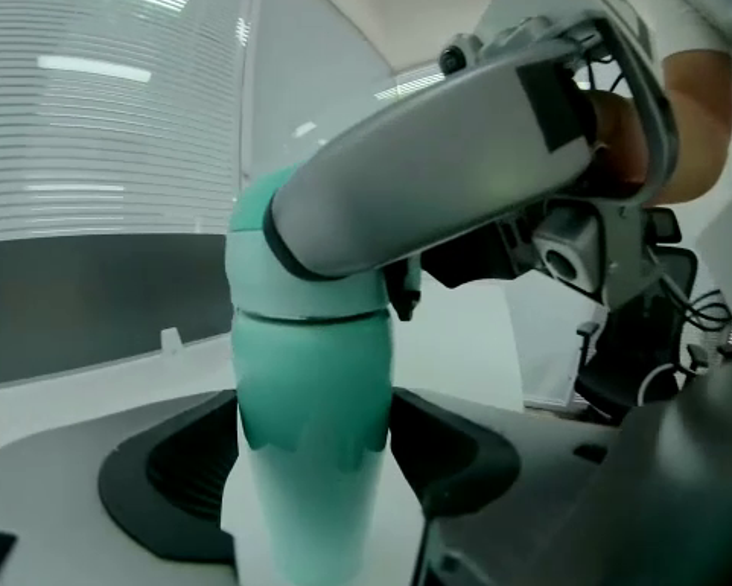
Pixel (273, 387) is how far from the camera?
Approx. 5.9 cm.
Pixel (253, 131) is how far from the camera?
Approx. 50.6 cm.
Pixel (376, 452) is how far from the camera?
Approx. 7.7 cm.
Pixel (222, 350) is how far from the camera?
Approx. 41.8 cm.
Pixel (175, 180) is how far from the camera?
Approx. 36.1 cm.
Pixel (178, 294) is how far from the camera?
Approx. 37.3 cm.
